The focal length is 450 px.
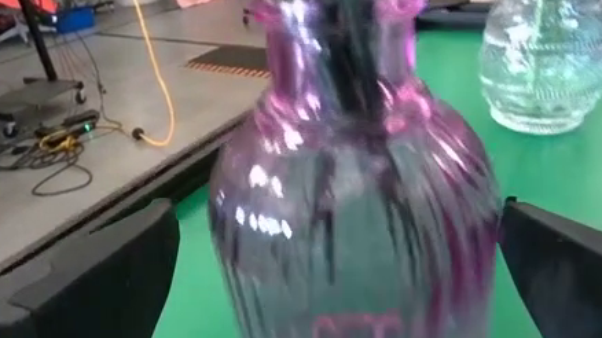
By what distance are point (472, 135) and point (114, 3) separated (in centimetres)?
649.0

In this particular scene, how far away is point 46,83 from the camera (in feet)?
10.10

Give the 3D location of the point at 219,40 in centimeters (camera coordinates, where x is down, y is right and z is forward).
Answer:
(-115.0, -73.0, 391.5)

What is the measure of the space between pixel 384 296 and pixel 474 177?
0.094 ft

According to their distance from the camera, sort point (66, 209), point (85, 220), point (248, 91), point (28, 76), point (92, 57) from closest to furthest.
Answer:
point (85, 220)
point (66, 209)
point (248, 91)
point (28, 76)
point (92, 57)

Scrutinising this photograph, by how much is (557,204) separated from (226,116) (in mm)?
2353

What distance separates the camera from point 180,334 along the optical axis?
177 millimetres

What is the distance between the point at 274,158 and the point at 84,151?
2498 mm

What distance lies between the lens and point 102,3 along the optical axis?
5.54 meters

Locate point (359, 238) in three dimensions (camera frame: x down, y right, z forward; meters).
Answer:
(0.012, 0.010, 0.078)

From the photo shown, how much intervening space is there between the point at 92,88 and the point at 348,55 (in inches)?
136.99

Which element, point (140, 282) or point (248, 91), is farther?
point (248, 91)

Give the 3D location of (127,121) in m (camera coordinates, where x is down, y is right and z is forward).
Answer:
(-0.280, -1.017, 2.592)

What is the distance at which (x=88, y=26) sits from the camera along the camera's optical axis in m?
4.79

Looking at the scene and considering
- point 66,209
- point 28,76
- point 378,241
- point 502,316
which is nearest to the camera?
point 378,241

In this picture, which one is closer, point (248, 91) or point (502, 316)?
point (502, 316)

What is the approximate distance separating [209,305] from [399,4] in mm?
153

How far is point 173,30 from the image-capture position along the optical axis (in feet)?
14.62

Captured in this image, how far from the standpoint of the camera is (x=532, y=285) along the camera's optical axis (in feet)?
0.31

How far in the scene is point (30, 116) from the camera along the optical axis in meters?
2.76

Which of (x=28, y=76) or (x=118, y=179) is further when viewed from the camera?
(x=28, y=76)

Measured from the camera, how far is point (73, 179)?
2077mm

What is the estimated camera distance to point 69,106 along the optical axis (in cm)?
289.8
